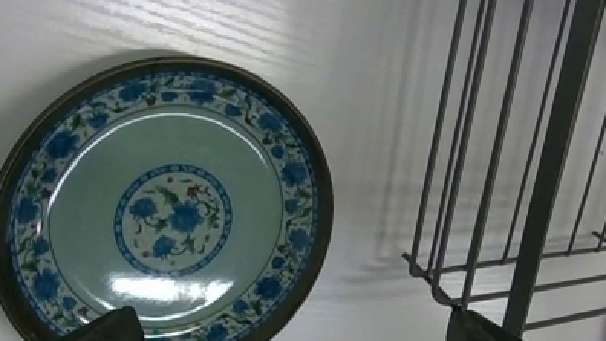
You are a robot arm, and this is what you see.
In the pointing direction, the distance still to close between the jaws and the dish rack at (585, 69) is 10.2 centimetres.
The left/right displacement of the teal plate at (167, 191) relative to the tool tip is 5.8 centimetres to the left.
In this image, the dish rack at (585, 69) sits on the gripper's right.
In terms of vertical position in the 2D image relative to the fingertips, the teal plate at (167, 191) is further up.
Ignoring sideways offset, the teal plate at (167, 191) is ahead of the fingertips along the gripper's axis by 10.6 centimetres.
